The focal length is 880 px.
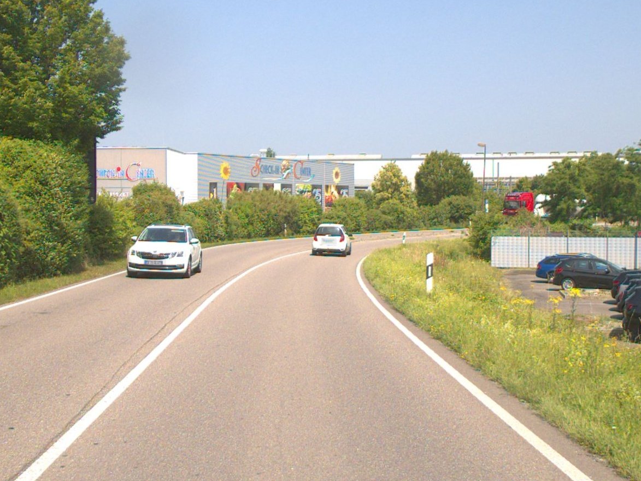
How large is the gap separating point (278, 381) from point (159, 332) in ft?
14.2

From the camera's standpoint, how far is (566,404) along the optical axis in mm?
7477

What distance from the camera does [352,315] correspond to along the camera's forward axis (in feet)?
52.1

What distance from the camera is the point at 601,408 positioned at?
286 inches

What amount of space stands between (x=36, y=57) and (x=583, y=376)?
21082 mm

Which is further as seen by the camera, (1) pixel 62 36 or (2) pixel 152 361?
(1) pixel 62 36

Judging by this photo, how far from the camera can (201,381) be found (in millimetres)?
8895

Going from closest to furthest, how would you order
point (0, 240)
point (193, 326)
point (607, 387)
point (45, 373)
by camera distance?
point (607, 387) → point (45, 373) → point (193, 326) → point (0, 240)

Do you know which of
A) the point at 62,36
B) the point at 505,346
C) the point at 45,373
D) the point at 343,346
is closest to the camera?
the point at 45,373

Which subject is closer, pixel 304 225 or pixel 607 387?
pixel 607 387

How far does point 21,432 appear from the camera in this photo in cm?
653

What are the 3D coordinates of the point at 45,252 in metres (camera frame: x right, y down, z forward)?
(-7.02, 0.31, 22.31)

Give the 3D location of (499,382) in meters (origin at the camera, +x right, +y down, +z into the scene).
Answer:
(1.81, 1.38, 9.03)

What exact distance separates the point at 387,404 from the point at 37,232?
15.9 metres

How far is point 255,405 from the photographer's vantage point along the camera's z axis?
25.3 feet

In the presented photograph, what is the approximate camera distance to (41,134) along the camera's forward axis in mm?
24026

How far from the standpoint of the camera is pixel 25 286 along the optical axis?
65.2ft

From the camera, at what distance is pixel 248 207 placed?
6259 cm

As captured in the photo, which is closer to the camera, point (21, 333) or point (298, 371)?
point (298, 371)

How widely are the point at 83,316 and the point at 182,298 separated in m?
3.85

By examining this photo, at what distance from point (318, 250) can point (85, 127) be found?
2044 cm

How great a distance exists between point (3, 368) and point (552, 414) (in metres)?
5.71

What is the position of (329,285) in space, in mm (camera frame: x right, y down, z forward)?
(228, 1149, 23576)
